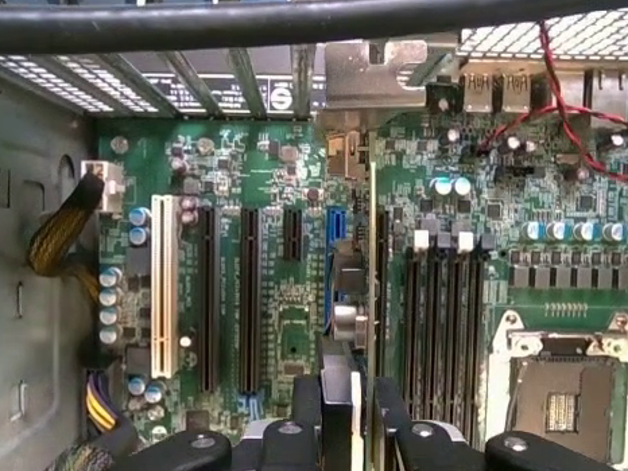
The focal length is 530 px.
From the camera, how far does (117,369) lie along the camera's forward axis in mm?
249

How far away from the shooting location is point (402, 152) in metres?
0.261

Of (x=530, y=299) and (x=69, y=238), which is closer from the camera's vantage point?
(x=69, y=238)

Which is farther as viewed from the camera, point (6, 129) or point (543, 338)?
point (543, 338)

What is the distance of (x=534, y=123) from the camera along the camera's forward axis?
0.258 m

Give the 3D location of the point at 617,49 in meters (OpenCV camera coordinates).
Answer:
(0.118, -0.073, 0.210)

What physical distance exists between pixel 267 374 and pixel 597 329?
0.166m

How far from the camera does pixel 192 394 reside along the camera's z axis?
10.17 inches

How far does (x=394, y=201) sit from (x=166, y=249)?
111mm

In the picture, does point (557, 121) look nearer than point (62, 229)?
No

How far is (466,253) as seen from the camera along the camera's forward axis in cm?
24.9

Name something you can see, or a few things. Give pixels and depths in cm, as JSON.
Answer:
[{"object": "motherboard", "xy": [279, 249], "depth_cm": 26.0}]

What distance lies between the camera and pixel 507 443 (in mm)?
106

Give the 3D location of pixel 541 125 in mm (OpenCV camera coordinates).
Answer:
(110, -53, 261)

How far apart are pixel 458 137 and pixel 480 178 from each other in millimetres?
26

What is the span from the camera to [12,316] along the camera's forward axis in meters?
0.197

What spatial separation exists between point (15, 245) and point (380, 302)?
160 mm

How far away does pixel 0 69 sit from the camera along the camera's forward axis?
0.562ft
